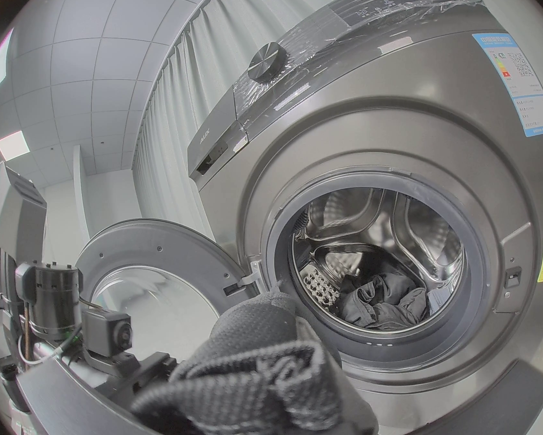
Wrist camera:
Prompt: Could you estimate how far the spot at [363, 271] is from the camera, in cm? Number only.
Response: 43.8

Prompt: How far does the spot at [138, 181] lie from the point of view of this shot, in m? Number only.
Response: 2.935

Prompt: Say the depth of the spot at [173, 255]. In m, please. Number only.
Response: 0.267

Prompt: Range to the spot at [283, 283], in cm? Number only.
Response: 29.0

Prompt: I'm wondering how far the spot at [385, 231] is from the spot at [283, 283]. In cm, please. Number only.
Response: 30.3

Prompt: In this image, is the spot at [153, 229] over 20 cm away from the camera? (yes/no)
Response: Yes

